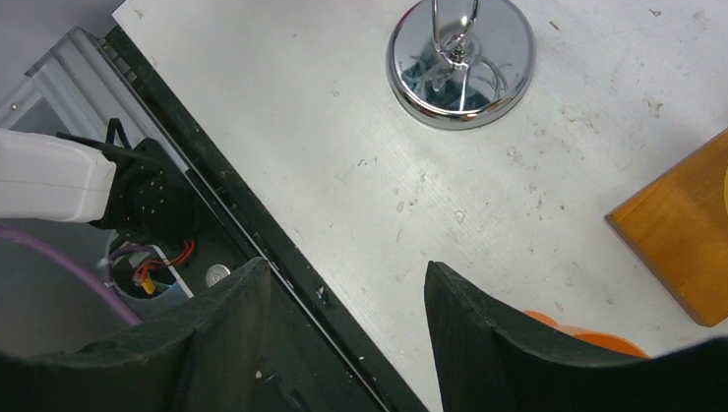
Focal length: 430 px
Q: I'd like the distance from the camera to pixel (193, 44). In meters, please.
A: About 0.502 m.
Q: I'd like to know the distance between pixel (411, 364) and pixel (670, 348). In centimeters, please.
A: Approximately 22.8 cm.
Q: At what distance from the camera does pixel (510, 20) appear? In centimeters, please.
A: It's 42.4 cm away.
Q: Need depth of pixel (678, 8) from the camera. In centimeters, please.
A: I'd estimate 41.5 cm.
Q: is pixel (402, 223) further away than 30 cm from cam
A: Yes.
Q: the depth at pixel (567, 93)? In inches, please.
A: Maybe 16.6 in.
